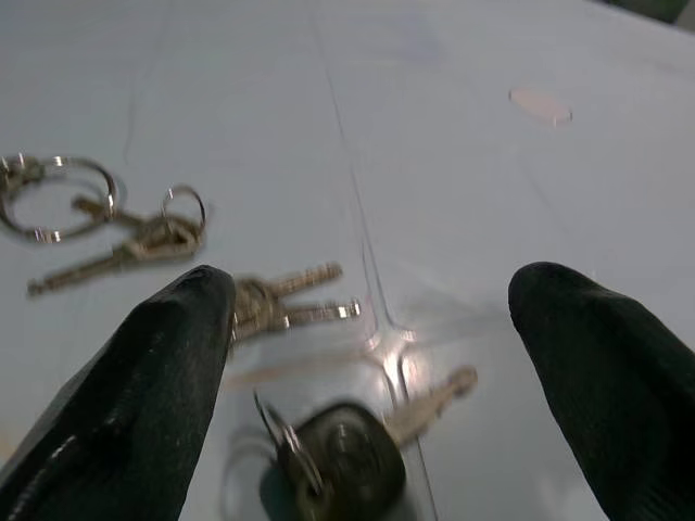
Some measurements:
Q: Determine the distance from the surface at <331, 473> to the black fob at <342, 461>.
A: 0.4 centimeters
Q: Estimate the distance from the camera to the surface at <579, 344>.
A: 7.7 centimeters
Q: Work out how far the black fob at <342, 461> is from the camera's viewpoint.
A: 12.2 centimeters
Q: In terms of distance to the camera, which is greater: the surface at <60, 334> or the surface at <240, 224>?
A: the surface at <240, 224>
Q: Say the depth of the surface at <598, 287>.
A: 8.5 centimeters
Q: How far is the surface at <260, 252> from me, looking through this camera?
A: 16.9 centimeters
Q: Is the surface at <300, 402> less than 33 centimeters out from the lens?
A: yes
Q: Find the distance between the surface at <331, 473> and the camera.
A: 11.9 centimeters
